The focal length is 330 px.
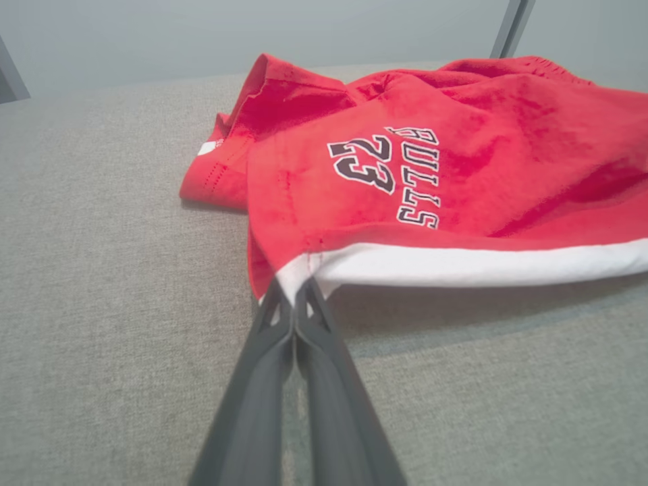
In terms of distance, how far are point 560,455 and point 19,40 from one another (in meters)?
0.814

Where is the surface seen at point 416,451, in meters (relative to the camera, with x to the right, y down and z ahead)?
(0.034, 0.078, 0.129)

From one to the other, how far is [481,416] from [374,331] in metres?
0.052

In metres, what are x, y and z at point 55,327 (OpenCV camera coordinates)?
(-0.122, 0.038, 0.141)

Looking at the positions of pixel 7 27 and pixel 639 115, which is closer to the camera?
pixel 639 115

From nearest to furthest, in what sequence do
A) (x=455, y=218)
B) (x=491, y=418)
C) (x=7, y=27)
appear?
(x=491, y=418), (x=455, y=218), (x=7, y=27)

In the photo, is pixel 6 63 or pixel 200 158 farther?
pixel 6 63

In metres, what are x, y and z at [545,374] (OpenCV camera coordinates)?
(0.096, 0.057, 0.152)

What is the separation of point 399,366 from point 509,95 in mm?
171

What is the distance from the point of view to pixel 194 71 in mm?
606

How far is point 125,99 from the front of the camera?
0.298 metres

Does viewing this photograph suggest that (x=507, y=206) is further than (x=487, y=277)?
Yes

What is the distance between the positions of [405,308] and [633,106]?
0.176 m

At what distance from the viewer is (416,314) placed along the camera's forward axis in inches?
6.36

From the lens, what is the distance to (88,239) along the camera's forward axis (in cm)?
17.4

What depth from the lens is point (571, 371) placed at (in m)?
0.154

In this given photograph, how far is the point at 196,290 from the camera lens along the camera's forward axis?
0.158m

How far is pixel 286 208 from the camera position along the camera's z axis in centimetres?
12.4

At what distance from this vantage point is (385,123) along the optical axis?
0.178 m

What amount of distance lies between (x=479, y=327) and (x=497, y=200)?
0.211ft

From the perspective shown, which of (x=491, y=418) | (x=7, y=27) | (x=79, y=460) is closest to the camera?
(x=79, y=460)

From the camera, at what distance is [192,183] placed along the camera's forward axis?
0.606ft

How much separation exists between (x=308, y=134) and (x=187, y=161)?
107mm
